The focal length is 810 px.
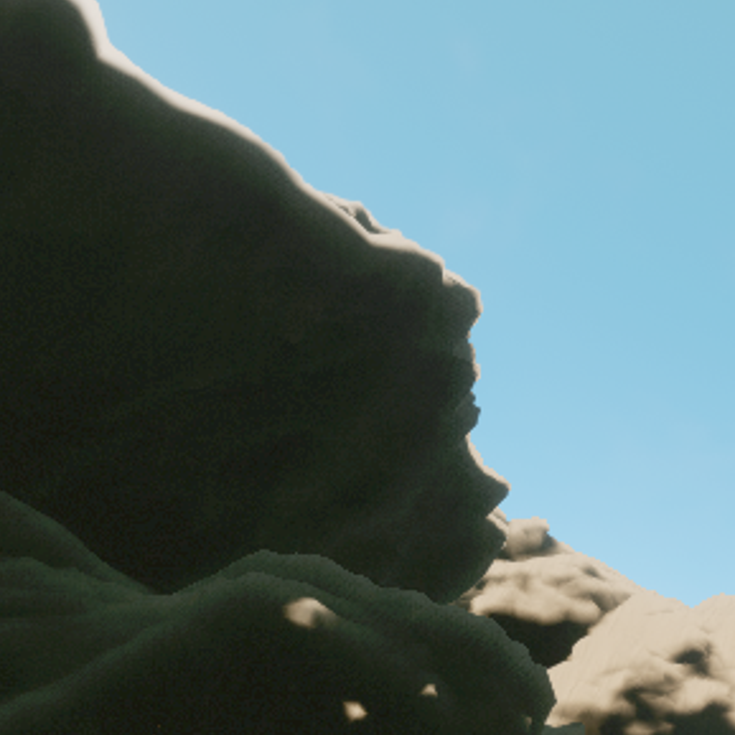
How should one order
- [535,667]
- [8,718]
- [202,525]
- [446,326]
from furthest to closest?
[446,326]
[202,525]
[535,667]
[8,718]

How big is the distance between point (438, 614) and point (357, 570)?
73.2 feet

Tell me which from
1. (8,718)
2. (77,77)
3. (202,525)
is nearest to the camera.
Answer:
(8,718)

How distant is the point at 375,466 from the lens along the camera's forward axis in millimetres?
37682

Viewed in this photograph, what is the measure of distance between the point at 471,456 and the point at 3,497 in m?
30.8

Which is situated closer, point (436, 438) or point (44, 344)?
point (44, 344)

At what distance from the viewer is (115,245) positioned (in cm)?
3204

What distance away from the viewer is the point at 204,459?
29743 millimetres

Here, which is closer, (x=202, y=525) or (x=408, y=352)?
(x=202, y=525)

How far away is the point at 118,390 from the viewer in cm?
3030

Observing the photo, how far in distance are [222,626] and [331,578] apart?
5543mm

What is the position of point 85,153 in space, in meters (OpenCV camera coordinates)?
(-9.38, -6.95, 33.38)

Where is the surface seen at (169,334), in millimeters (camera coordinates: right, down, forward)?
(-6549, -789, 31123)

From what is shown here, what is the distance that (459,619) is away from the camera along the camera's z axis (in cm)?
1813

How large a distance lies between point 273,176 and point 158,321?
24.1 feet

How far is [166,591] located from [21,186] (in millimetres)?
14674

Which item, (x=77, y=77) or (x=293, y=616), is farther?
(x=77, y=77)

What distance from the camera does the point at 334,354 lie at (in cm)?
3365

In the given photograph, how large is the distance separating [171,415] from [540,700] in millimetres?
17574

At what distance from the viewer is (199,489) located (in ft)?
98.3

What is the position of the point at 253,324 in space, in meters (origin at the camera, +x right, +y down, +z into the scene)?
(-3.88, -1.26, 32.17)

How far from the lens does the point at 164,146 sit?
33777 millimetres

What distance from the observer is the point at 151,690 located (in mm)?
12633
